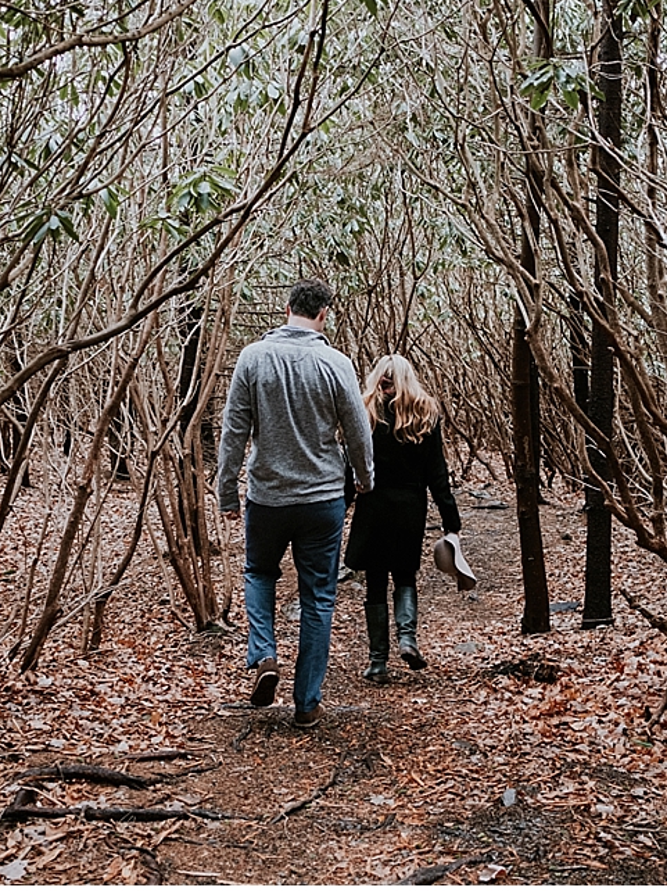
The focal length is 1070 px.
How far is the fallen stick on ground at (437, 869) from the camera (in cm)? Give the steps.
Edges: (397, 883), (488, 860)
Actual size ≈ 30.6 cm
Size in the image = √((488 - 397)² + (883 - 860)²) = 94 px
Depth = focal length · actual size / size in the image = 1070 · 30.6 / 94 = 348.3 cm
